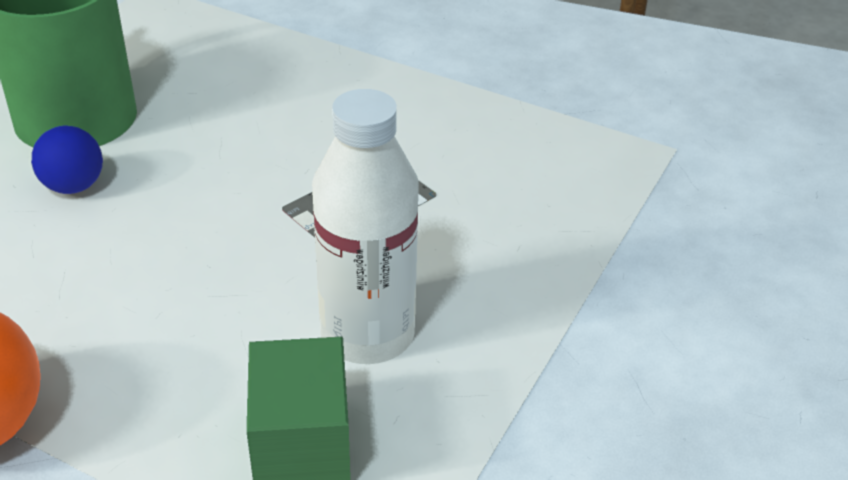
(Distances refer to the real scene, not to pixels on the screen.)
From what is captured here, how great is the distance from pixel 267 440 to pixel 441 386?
0.375 ft

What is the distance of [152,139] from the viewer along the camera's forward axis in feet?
2.391

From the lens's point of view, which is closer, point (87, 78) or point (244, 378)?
point (244, 378)

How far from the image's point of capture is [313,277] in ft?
2.067

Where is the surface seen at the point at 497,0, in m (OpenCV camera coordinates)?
(0.061, -0.198, 0.888)

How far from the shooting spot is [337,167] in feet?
1.670

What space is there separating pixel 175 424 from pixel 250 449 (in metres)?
0.071

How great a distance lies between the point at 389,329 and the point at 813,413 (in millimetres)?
227

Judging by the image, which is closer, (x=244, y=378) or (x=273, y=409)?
(x=273, y=409)

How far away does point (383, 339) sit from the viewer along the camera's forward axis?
0.569m

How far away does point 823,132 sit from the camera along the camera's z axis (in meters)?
0.756

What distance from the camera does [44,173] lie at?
657mm

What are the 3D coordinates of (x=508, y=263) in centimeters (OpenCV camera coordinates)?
(5.1, 1.4, 64.3)

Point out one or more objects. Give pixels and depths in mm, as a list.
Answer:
- block [298, 410]: 492 mm
- bottle [366, 231]: 517 mm

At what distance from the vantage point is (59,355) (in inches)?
22.79

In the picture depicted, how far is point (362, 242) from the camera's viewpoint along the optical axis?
0.522 metres

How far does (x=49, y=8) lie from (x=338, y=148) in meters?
0.329

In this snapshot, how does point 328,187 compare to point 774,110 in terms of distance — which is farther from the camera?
point 774,110
